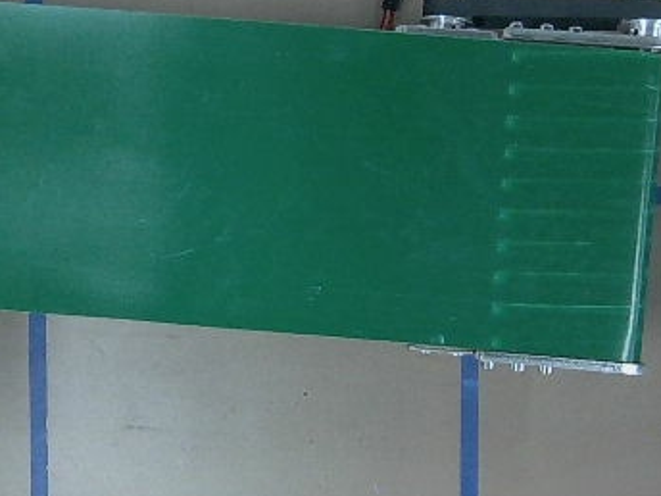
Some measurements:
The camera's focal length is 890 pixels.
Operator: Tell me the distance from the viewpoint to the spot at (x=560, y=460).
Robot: About 0.496 meters.
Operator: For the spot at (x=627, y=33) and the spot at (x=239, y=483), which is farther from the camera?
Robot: The spot at (x=239, y=483).
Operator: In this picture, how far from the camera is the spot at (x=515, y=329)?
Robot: About 0.425 meters.
